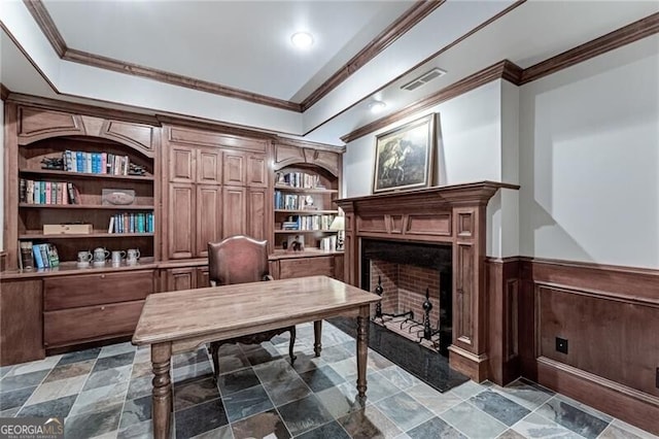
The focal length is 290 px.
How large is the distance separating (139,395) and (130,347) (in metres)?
1.06

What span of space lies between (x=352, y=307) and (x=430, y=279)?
1554 mm

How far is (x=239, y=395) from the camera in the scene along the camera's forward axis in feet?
7.14

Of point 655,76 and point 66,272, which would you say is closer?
point 655,76

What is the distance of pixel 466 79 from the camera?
8.19 feet

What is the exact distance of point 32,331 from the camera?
272 centimetres

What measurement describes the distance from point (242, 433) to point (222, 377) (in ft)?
2.37

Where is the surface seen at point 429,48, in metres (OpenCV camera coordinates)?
(0.73, -1.24, 2.15)

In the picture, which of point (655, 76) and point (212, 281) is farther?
point (212, 281)

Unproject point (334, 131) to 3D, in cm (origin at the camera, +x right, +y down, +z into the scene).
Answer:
(6, -116, 389)

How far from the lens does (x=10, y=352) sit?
8.66ft

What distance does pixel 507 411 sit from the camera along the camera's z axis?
1.98 metres

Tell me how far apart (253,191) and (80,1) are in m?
2.34

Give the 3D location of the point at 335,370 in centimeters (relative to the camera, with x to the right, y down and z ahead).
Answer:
(5, 129, 252)

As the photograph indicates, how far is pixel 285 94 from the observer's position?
3.61 m

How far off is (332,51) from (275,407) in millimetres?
2902

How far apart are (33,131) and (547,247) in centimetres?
476

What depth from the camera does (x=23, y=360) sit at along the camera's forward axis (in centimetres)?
269

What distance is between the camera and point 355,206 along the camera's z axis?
372 centimetres

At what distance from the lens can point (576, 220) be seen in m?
2.14

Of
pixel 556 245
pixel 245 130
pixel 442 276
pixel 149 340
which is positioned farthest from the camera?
pixel 245 130

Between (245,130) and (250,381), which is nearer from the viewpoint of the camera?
(250,381)

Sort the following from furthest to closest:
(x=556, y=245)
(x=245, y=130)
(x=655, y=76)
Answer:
1. (x=245, y=130)
2. (x=556, y=245)
3. (x=655, y=76)
